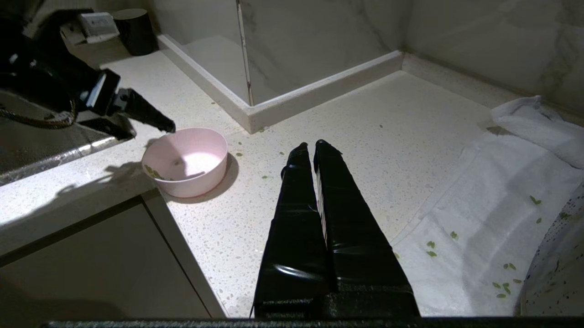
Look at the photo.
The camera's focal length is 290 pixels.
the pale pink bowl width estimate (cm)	12.1
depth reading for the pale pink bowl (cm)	48.1
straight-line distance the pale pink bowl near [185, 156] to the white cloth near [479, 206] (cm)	44.0
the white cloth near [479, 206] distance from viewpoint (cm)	39.0
